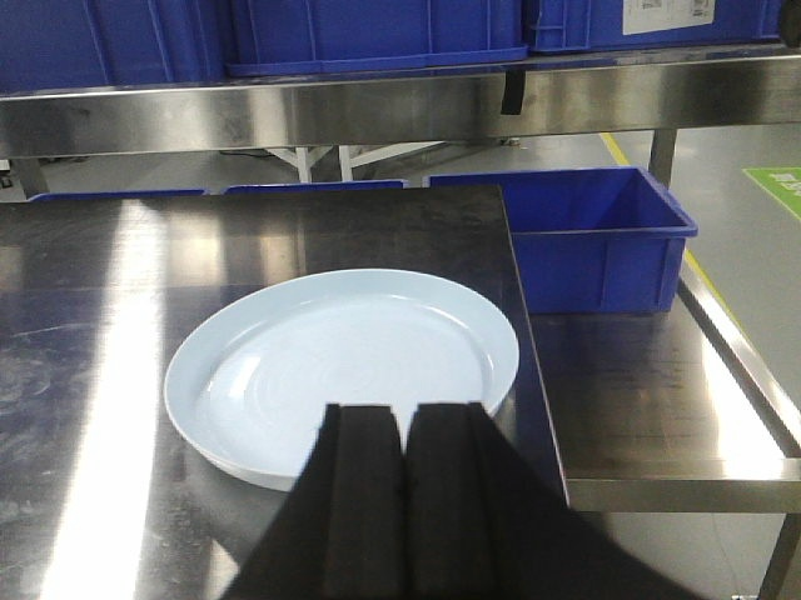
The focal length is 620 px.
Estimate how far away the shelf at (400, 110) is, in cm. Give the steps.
Actual size ≈ 5.6 cm
Opposite edges: (398, 79), (402, 141)
Size in pixels = √((402 - 398)² + (141 - 79)²) = 62 px
Depth = focal length · actual size / size in pixels = 620 · 5.6 / 62 = 56.0 cm
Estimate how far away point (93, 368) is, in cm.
36.6
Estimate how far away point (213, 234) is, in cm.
53.8
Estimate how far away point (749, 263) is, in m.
1.86
